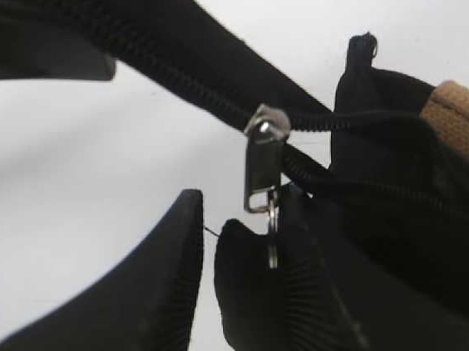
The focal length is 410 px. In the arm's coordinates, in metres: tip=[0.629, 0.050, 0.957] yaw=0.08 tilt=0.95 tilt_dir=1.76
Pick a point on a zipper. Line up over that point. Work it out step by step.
Zipper: pixel (264, 161)
Where the gripper would land: (276, 295)
Offset right in the picture: about 0.009 m (measured in the arm's xy plane; from this camera angle, the point appears left of the landing spot)
Offset up in the picture: about 0.010 m
Picture right, in the arm's axes = (cos(yaw), sin(yaw)) = (cos(0.08), sin(0.08)) = (0.997, 0.080)
Picture up, in the arm's axes = (-sin(yaw), cos(yaw)) = (-0.080, 0.997)
Move = offset right * picture right + offset up * picture up = 0.009 * (0.997, 0.080) + 0.010 * (-0.080, 0.997) = (0.008, 0.011) m
Target = tip + move = (0.629, 0.050) + (0.008, 0.011) = (0.637, 0.061) m
Length of the move = sqrt(0.008^2 + 0.011^2) = 0.014 m
Lined up to begin with (within 0.02 m)? 0.014 < 0.02, so yes
